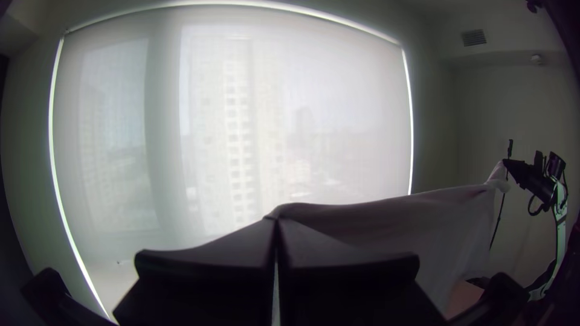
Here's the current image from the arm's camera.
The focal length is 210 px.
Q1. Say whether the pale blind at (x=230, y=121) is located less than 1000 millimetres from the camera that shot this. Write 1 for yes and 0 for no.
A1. 1

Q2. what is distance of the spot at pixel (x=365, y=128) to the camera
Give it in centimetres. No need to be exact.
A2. Approx. 95 centimetres

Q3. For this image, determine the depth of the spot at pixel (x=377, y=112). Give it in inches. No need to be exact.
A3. Approx. 38 inches

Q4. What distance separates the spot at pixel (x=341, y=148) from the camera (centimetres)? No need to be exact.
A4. Approx. 91 centimetres

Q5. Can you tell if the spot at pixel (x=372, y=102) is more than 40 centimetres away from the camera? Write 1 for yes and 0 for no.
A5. 1

